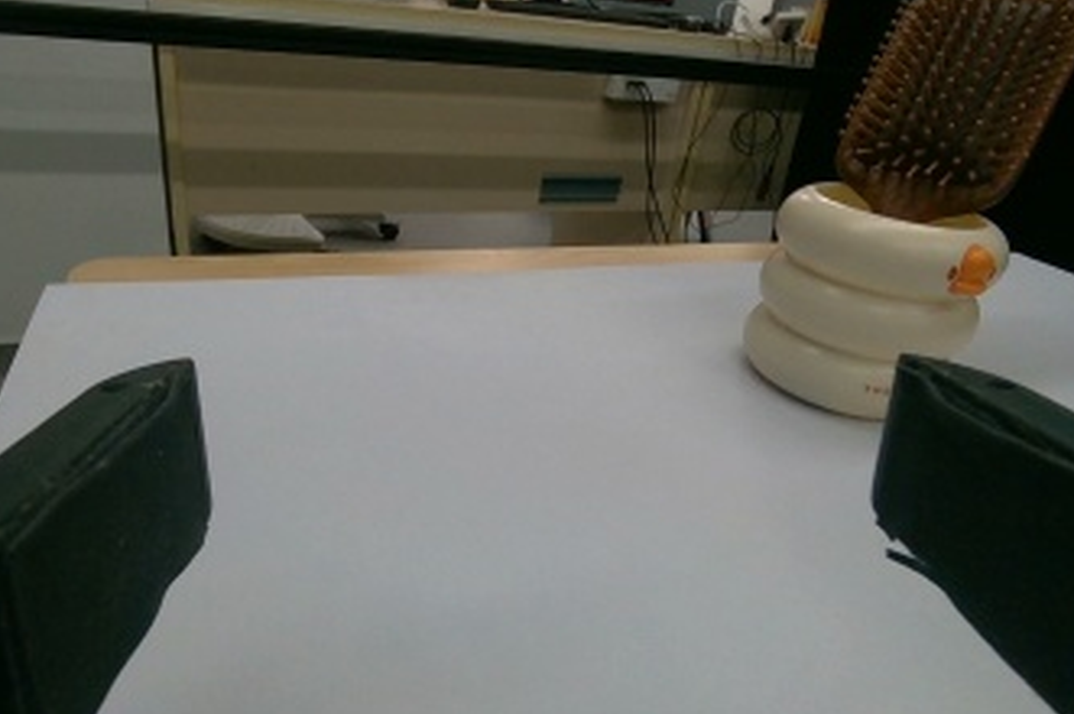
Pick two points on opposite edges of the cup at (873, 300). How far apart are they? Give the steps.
Actual size ≈ 9.6 cm
Opposite edges: (841, 414), (897, 221)
Size in the image = √((897 − 841)² + (414 − 221)²) = 201 px
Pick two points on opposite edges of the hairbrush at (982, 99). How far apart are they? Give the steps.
Actual size ≈ 8.6 cm
Opposite edges: (881, 49), (1044, 131)
Size in the image = √((1044 − 881)² + (131 − 49)²) = 182 px
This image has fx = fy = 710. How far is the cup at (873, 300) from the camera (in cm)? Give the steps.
Depth = focal length × actual size ÷ size in the image = 710 × 9.6 ÷ 201 = 33.9 cm
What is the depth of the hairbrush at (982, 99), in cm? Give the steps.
Depth = focal length × actual size ÷ size in the image = 710 × 8.6 ÷ 182 = 33.5 cm
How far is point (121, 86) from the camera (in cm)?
122.9
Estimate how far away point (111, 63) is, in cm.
120.6
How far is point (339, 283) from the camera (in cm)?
43.7
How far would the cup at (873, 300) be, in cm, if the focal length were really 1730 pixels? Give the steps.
Depth = focal length × actual size ÷ size in the image = 1730 × 9.6 ÷ 201 = 82.6 cm
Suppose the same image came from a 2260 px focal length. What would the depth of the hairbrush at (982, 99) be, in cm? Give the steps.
Depth = focal length × actual size ÷ size in the image = 2260 × 8.6 ÷ 182 = 106.8 cm
